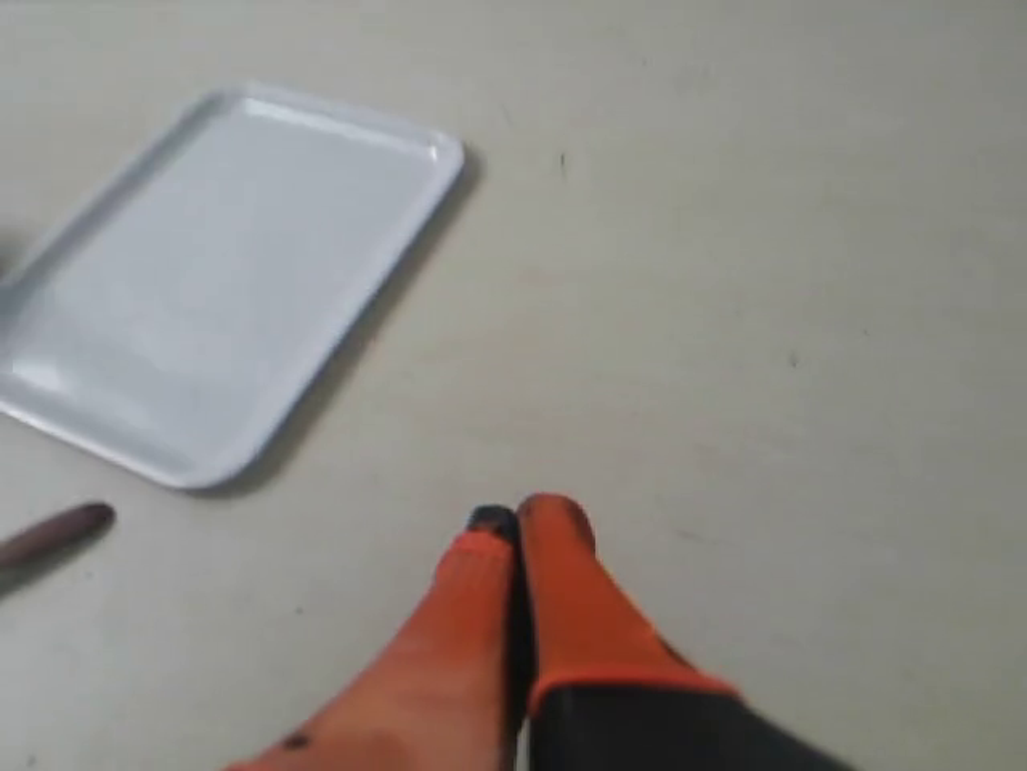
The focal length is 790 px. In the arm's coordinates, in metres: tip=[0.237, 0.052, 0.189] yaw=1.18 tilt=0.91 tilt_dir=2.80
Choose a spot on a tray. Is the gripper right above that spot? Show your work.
Tray: pixel (169, 325)
Spot straight below the gripper: (538, 732)
Error right in the image: about -0.190 m
Error up in the image: about 0.193 m
Image right, in the arm's axes = (cos(yaw), sin(yaw)) = (cos(1.18), sin(1.18)) = (0.381, 0.925)
Image up, in the arm's axes = (-sin(yaw), cos(yaw)) = (-0.925, 0.381)
Move = error right * image right + error up * image up = -0.190 * (0.381, 0.925) + 0.193 * (-0.925, 0.381) = (-0.251, -0.102) m
Target = tip + move = (0.237, 0.052) + (-0.251, -0.102) = (-0.014, -0.050) m
Distance to move = sqrt((-0.251)^2 + (-0.102)^2) = 0.271 m
Lined up (within 0.02 m)? 0.271 >= 0.02, so no
